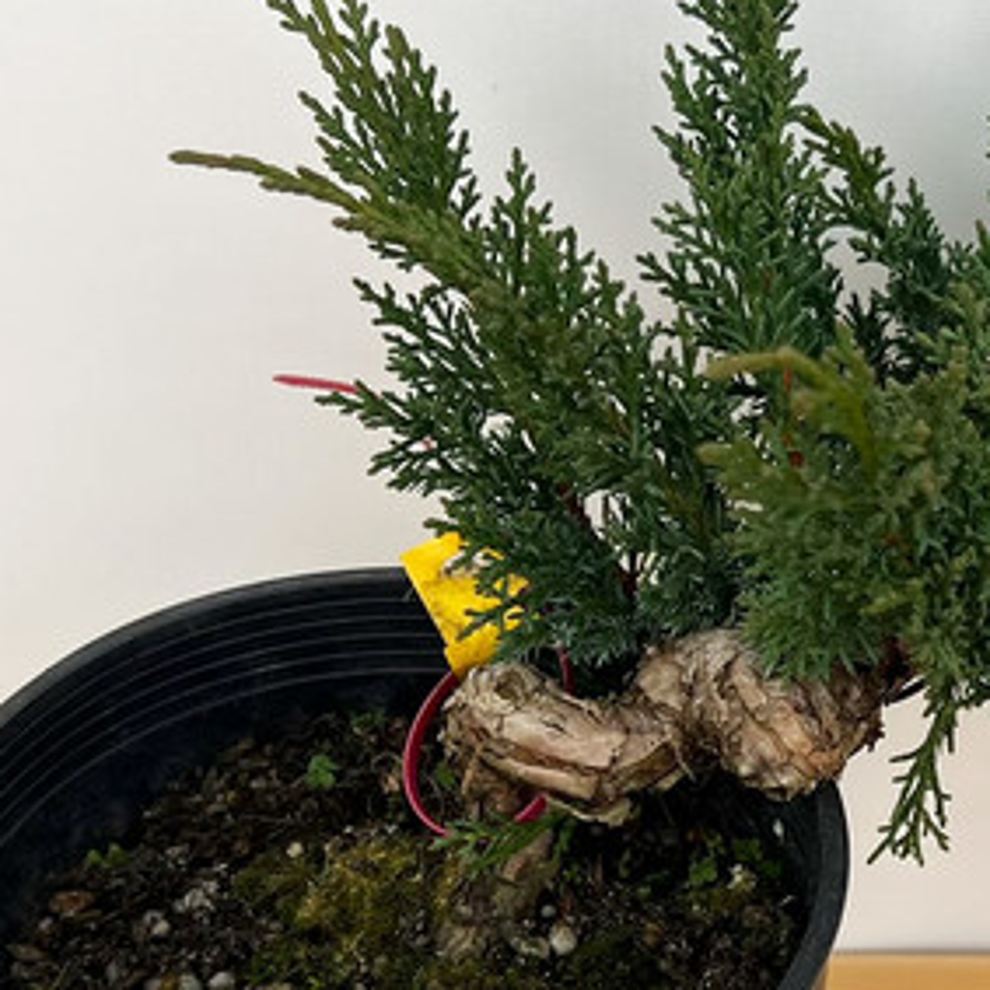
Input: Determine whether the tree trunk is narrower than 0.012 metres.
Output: no
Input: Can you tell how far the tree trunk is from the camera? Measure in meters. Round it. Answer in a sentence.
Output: The distance between the lens and the tree trunk is 0.57 metres.
